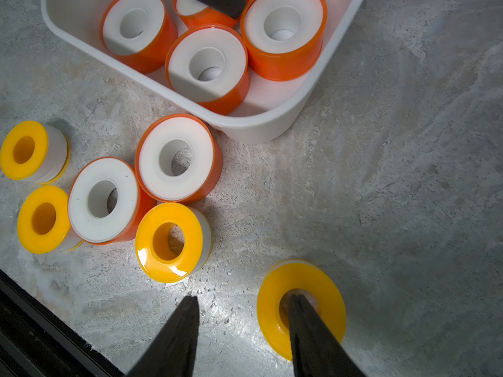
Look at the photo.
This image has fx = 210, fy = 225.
[request] how far up or down should you move the gripper, in its own frame, to line up on the yellow sealing tape roll seen at (35, 150)? Tell me briefly.
[reply] Target offset 0.025 m up.
[request] The gripper must shift which way to line up with the white storage box seen at (265, 115), left or right? Tell me briefly.
[reply] Hmm, right.
[request] Compute the distance along the gripper's forward axis from the finger tips to the yellow sealing tape roll seen at (35, 150). Tell me briefly.
[reply] 0.136 m from the fingertips.
